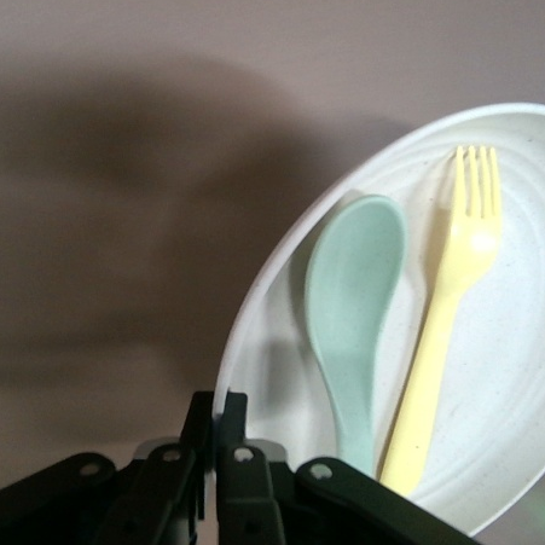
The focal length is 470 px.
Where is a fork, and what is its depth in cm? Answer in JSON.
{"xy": [474, 237], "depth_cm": 17.3}
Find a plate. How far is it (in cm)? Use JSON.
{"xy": [540, 328], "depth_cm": 21.0}
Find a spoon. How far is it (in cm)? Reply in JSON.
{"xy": [355, 264], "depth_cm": 16.4}
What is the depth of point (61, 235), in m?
0.207
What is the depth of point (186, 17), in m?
0.195
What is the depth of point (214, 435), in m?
0.142
